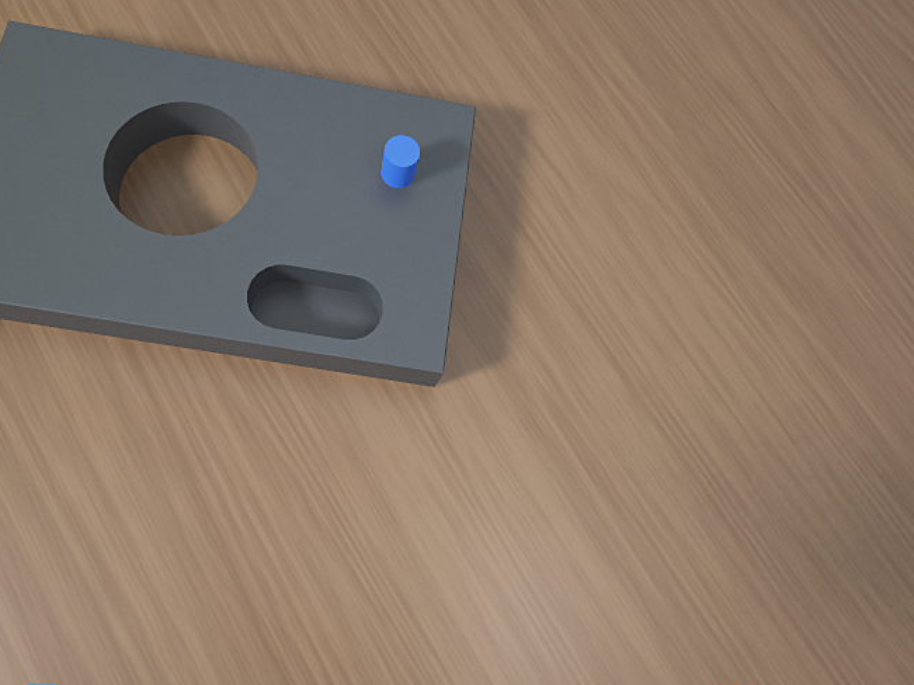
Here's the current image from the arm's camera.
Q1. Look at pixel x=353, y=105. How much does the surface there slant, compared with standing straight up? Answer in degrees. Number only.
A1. 90

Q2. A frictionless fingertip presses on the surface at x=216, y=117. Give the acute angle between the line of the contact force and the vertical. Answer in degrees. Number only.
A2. 89

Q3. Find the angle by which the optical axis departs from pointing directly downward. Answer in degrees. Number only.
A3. 19

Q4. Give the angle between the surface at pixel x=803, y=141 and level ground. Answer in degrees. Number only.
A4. 0

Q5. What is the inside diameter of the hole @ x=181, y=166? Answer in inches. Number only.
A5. 2

